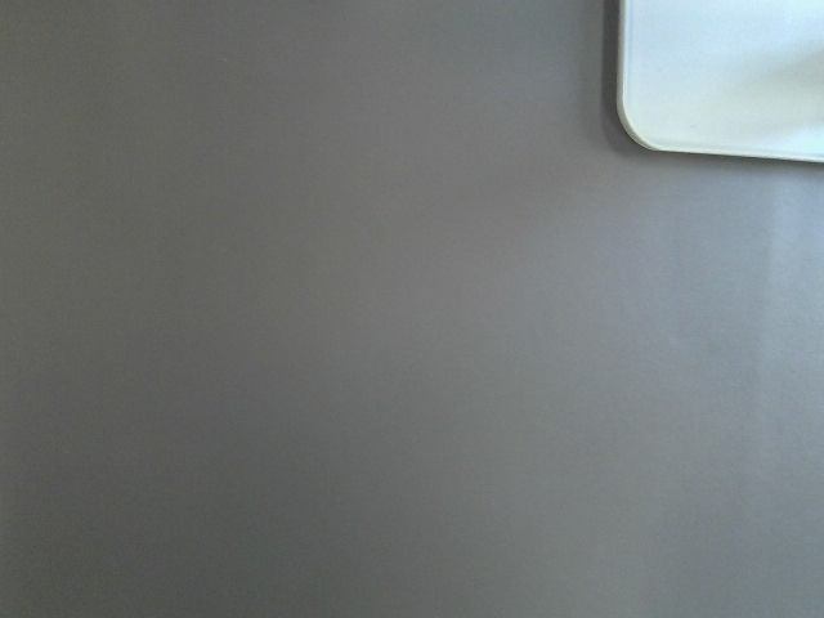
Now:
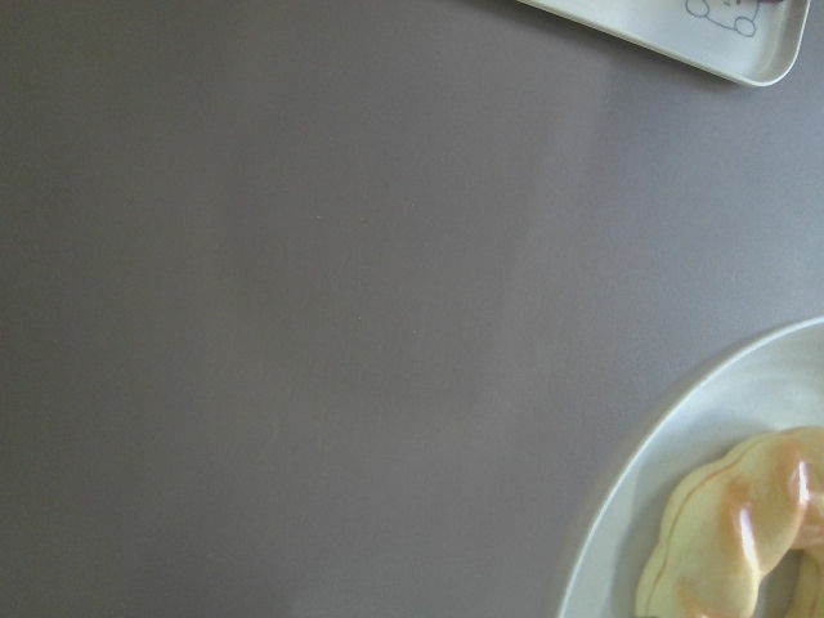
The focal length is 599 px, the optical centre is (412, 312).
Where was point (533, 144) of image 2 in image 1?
out of view
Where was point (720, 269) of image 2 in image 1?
out of view
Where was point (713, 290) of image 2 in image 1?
out of view
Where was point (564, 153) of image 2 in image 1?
out of view
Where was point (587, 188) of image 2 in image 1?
out of view
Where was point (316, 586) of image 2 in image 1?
out of view
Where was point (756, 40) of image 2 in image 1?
out of view
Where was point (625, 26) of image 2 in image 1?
out of view
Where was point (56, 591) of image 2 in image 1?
out of view
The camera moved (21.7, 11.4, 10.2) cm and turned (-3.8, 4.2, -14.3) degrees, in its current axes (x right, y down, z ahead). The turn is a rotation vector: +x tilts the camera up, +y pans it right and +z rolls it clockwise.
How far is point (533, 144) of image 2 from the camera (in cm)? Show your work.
Match in image 1: out of view, so can't triangulate
Depth by eye ≈ 37.8 cm
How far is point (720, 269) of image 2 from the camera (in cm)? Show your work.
Match in image 1: out of view, so can't triangulate
Depth by eye ≈ 42.6 cm
